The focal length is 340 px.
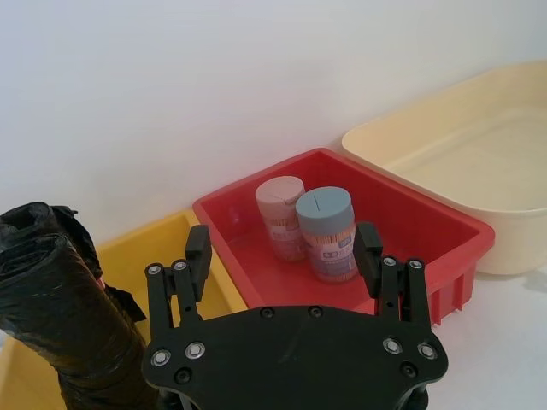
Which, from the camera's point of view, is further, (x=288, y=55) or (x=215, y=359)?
(x=288, y=55)

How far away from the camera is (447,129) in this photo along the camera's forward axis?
50.4cm

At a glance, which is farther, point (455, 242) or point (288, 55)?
point (288, 55)

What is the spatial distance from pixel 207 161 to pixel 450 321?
0.285m

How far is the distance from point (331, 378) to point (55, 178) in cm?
32.3

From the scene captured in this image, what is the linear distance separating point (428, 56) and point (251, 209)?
0.333m

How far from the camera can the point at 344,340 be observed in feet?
0.341

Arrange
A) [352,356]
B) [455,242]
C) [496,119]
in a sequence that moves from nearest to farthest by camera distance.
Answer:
[352,356] < [455,242] < [496,119]

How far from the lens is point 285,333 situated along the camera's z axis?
10.7 cm

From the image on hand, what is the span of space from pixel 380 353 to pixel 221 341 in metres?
0.049

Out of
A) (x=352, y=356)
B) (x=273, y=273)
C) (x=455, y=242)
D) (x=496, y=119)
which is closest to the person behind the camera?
(x=352, y=356)

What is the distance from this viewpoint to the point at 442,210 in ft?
0.917

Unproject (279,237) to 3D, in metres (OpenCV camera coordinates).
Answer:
(0.007, 0.032, 0.349)

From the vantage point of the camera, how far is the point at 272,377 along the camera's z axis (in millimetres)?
94

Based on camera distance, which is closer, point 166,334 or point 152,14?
point 166,334

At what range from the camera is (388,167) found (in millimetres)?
485

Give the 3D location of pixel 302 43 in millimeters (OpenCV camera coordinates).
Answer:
(34, -188, 386)

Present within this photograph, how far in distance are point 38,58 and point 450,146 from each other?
513 mm

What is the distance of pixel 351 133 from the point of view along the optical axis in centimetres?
43.7

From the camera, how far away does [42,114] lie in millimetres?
294

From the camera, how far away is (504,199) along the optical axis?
381 mm

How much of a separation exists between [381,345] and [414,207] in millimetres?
227

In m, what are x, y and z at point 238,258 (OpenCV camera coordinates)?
(-0.039, 0.061, 0.391)
